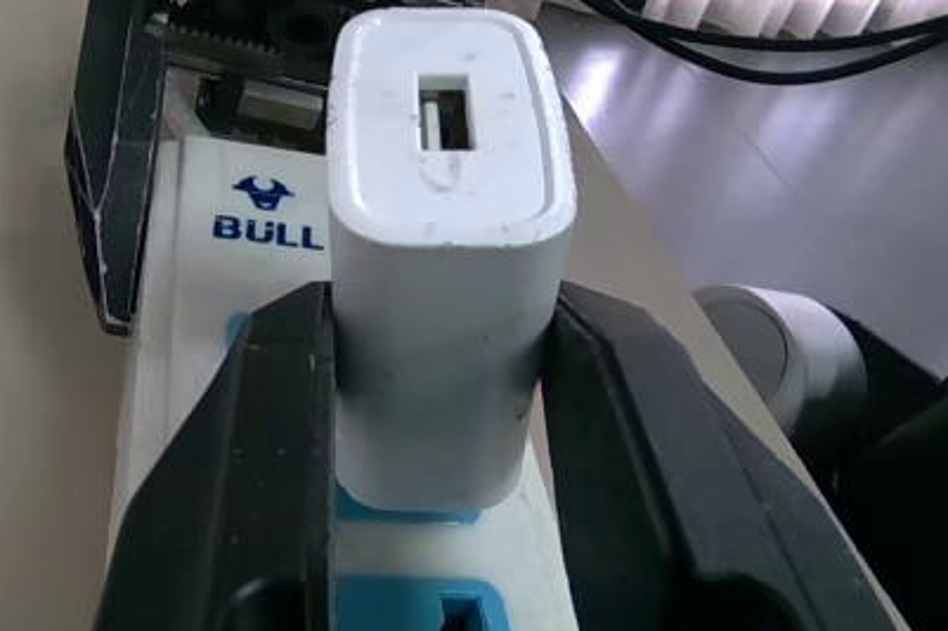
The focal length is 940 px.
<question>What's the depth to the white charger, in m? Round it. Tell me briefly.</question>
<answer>Approximately 0.08 meters.</answer>
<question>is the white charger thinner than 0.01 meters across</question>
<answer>No.</answer>
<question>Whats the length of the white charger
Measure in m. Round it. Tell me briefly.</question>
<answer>0.06 meters.</answer>
